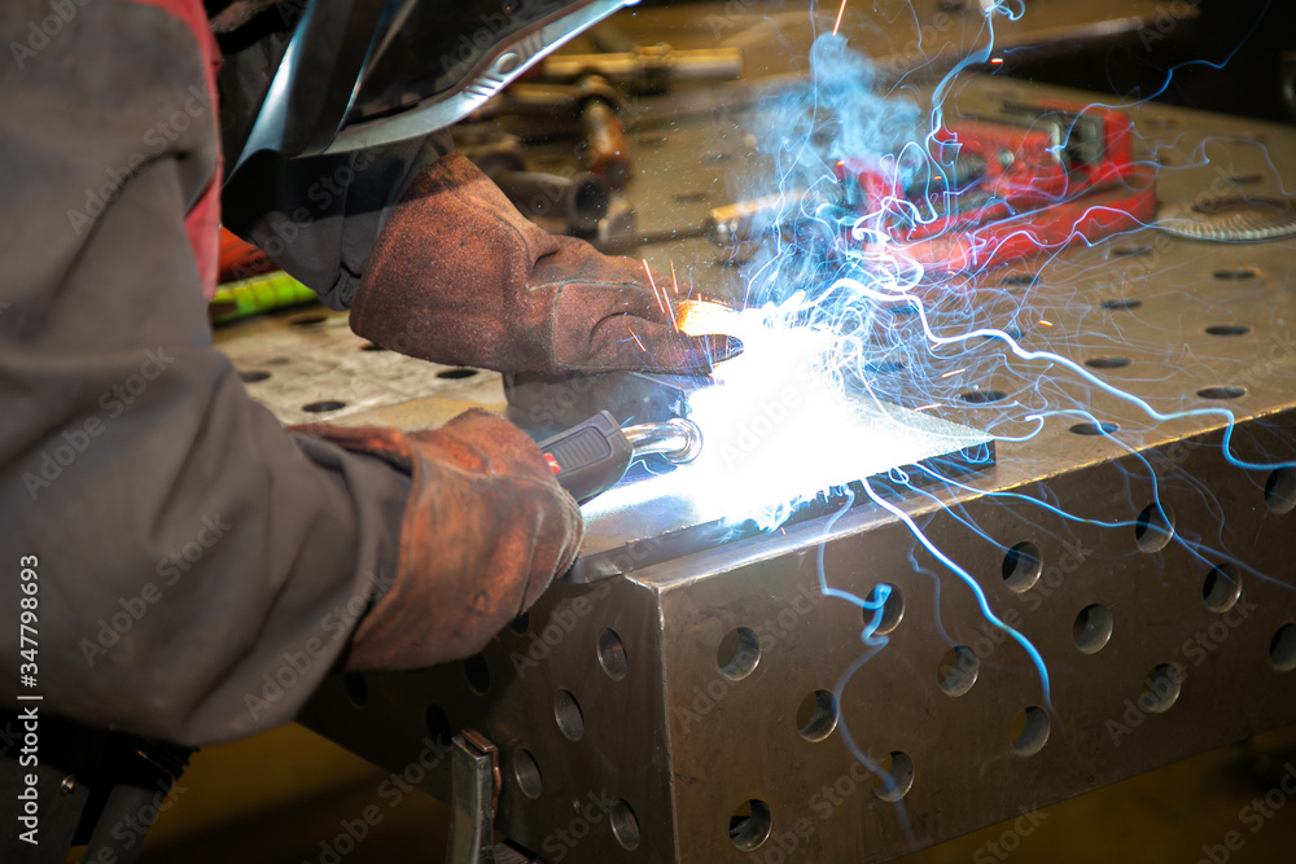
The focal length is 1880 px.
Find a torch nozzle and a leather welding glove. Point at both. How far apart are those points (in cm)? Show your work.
Torch nozzle: at (666, 439), depth ≈ 119.9 cm
Leather welding glove: at (515, 289), depth ≈ 132.6 cm
Gap across the image ≈ 14.9 cm
Depth gap = 132.6 − 119.9 = 12.7 cm
Total distance = √(gap across the image² + depth gap²) = √(14.9² + 12.7²) = 19.6 cm
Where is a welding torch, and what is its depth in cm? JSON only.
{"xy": [614, 451], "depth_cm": 111.7}
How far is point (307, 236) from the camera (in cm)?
133.9
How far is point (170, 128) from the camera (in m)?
0.913
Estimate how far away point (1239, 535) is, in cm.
120.5
